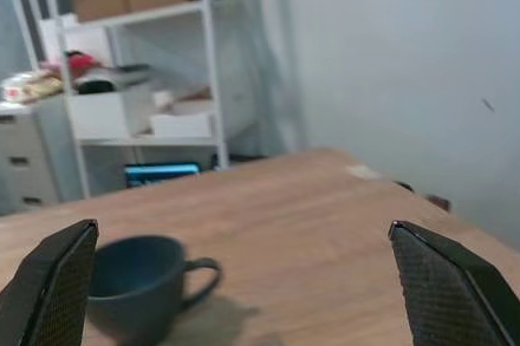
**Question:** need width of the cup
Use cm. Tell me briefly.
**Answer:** 8.9 centimeters or so.

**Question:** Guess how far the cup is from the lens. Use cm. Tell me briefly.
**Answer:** Looks like 32.9 centimeters.

